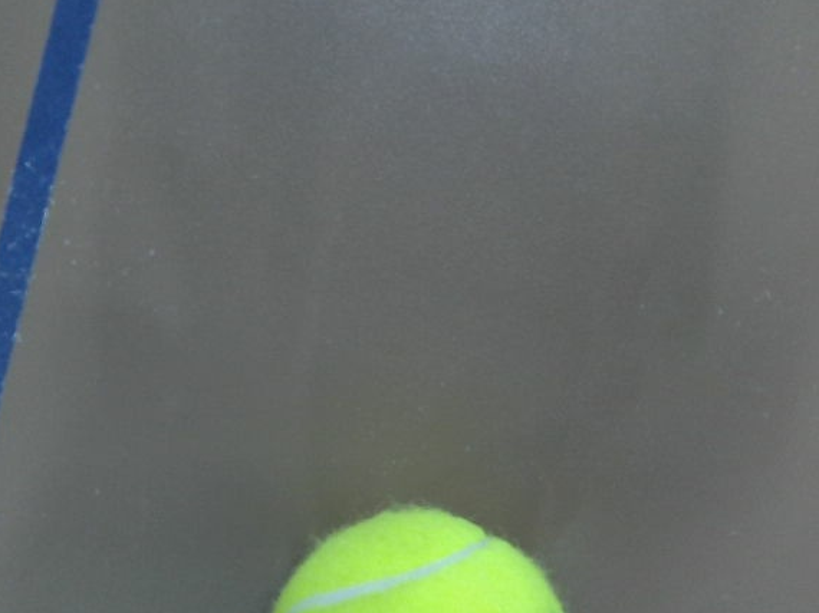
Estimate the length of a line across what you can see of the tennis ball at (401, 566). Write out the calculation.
Physical span ≈ 5.3 cm
Edge pixels: (299, 566), (538, 566)
Span in the image = 538 − 299 = 239 px
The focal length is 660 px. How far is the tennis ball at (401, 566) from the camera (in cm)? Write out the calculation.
Depth = focal length × physical span / span in the image = 660 × 5.3 / 239 = 14.6 cm
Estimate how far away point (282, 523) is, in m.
0.18
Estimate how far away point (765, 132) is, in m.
0.17
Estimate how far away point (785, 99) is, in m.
0.17
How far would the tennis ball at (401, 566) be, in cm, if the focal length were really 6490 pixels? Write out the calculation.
Depth = focal length × physical span / span in the image = 6490 × 5.3 / 239 = 143.9 cm
